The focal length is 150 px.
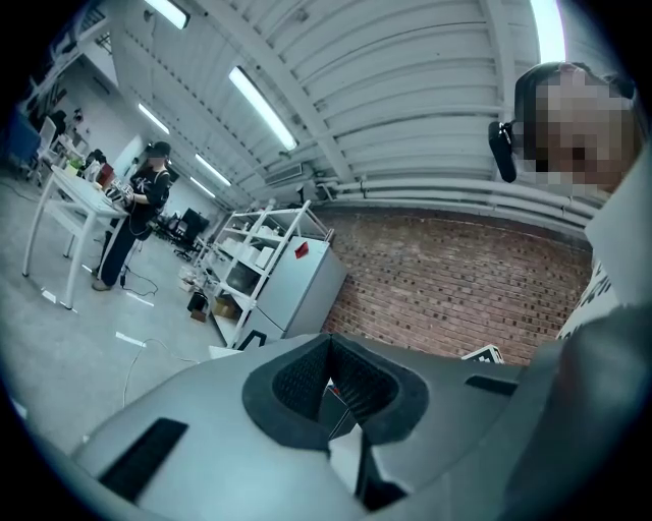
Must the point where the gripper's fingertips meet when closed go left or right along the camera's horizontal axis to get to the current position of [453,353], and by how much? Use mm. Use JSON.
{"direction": "right", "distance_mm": 1051}

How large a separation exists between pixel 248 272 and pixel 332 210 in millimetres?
1717

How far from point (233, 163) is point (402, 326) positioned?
4633 millimetres

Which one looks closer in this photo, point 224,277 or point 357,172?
point 224,277

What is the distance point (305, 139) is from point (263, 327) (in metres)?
2.524

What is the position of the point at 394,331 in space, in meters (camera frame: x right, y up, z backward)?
(0.625, -0.683, -1.296)

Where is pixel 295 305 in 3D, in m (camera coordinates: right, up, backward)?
(-0.262, -0.389, -1.216)

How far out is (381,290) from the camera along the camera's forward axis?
5.096 feet

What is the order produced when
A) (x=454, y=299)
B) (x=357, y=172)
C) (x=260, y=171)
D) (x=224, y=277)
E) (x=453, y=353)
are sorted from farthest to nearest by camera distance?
(x=260, y=171)
(x=357, y=172)
(x=224, y=277)
(x=454, y=299)
(x=453, y=353)

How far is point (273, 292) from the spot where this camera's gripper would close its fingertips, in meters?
1.427

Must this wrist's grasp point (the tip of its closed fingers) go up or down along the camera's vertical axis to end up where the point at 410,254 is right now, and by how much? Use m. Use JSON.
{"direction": "up", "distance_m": 0.093}

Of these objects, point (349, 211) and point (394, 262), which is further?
point (349, 211)

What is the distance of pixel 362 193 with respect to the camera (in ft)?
6.633

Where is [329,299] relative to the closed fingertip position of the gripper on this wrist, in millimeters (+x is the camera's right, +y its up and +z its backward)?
(9, -384, -1484)

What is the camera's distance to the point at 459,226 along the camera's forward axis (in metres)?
1.409

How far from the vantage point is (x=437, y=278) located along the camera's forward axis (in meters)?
1.320

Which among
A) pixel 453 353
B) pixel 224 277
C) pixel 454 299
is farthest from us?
pixel 224 277

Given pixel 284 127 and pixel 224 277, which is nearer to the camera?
pixel 284 127

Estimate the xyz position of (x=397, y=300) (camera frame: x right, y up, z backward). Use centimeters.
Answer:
(69.3, -42.0, -142.1)

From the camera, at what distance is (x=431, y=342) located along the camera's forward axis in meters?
1.093

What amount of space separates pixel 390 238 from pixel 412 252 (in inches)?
12.86

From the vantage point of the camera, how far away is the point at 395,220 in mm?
1886

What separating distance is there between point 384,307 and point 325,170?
92.06 inches

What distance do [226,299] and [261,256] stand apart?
91.5cm

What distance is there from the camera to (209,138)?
8.105 ft

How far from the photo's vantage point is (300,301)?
1.238 m

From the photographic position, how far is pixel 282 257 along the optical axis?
1.578 meters
